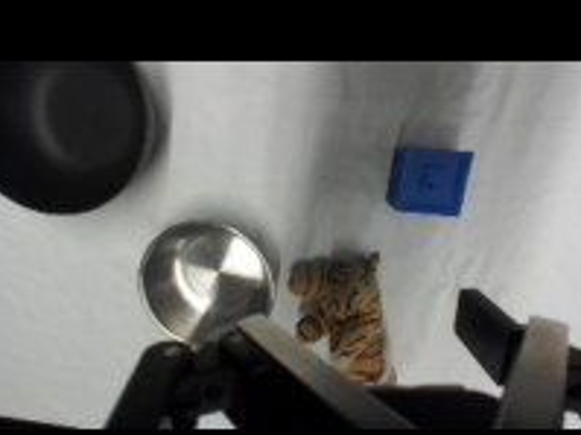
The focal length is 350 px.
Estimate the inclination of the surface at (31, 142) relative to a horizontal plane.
31°.
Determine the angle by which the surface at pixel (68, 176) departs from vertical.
50°.
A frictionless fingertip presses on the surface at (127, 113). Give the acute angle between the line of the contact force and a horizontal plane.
90°.
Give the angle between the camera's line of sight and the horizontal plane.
79°.
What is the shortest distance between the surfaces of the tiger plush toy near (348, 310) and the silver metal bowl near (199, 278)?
1.9 centimeters.
